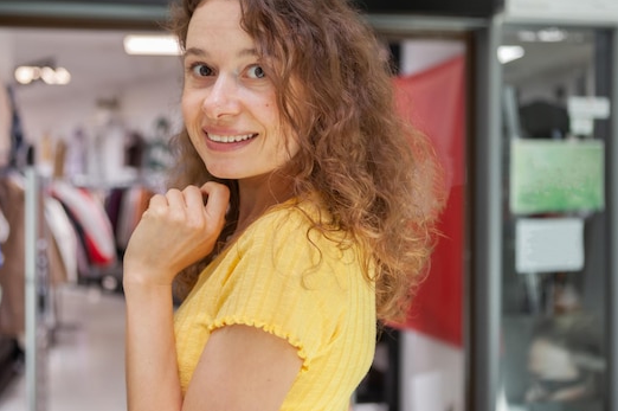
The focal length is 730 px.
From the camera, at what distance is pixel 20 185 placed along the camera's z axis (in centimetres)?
401

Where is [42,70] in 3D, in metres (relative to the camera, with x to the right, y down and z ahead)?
(-2.13, -1.08, 5.81)

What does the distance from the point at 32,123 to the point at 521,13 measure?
5.20 metres

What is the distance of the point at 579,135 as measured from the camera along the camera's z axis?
2891 mm

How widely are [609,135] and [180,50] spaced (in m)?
2.13

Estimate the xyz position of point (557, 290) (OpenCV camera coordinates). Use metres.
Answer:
(0.99, 0.34, 2.95)

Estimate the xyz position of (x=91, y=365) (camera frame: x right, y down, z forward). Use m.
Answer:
(-1.64, 1.21, 5.52)

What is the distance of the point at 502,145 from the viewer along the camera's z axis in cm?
279

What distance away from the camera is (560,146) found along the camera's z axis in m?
2.86

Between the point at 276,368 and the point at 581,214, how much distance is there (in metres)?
2.34

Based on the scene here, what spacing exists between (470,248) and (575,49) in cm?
89

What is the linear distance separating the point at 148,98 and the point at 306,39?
270 inches

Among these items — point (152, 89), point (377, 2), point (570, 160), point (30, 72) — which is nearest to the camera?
point (377, 2)

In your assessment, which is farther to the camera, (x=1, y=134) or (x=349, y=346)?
(x=1, y=134)

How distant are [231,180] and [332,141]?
1.05 feet

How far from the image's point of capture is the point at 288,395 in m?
0.90

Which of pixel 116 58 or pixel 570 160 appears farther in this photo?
pixel 116 58

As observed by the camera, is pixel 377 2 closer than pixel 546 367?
Yes

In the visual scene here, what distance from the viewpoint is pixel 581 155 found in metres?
2.86

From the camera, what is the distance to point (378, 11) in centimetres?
241

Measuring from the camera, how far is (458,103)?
294 cm

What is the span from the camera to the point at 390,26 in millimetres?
2523

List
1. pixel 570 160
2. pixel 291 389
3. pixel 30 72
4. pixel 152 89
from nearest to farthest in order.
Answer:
pixel 291 389
pixel 570 160
pixel 30 72
pixel 152 89
